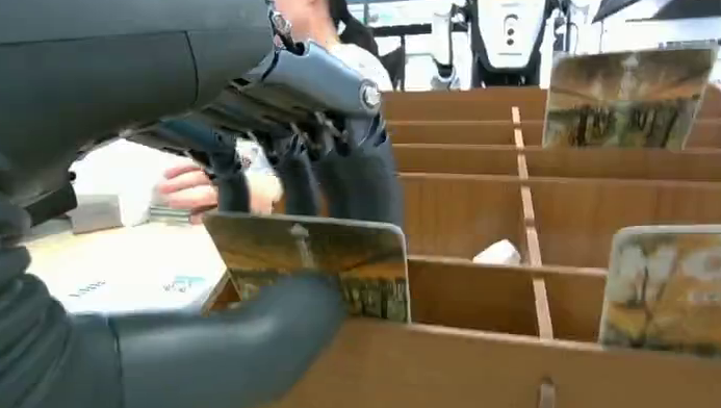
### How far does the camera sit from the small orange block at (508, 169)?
Not in view.

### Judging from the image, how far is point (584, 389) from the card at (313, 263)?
72 mm.

